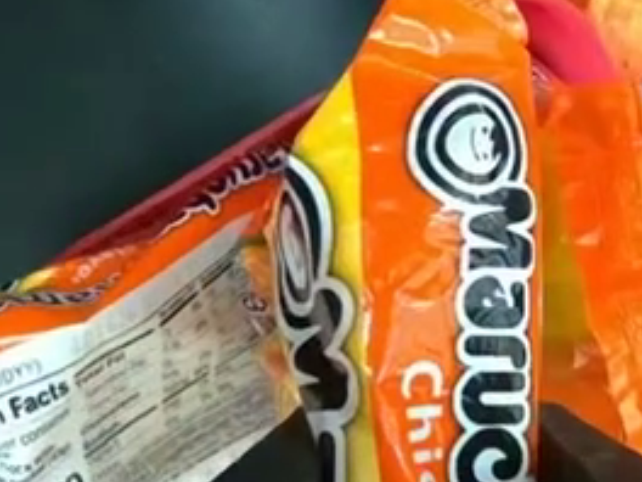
What distance separates pixel (468, 264) from the camera (cm)? Tell me briefly.
Answer: About 9.0 cm from the camera.
How far does the camera sit from pixel (212, 215) (cm)? Tell me briefly.
Answer: 15.9 cm.
What's the z-distance of pixel (10, 30) from the camera (cm)? Tell me briefly.
Answer: About 22.6 cm.
